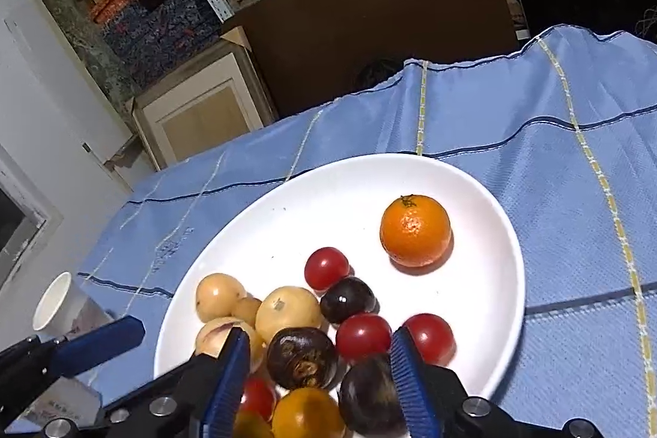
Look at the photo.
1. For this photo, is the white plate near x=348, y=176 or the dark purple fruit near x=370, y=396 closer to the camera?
dark purple fruit
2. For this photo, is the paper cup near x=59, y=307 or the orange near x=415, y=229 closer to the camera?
orange
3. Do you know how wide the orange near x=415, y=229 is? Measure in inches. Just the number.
1.8
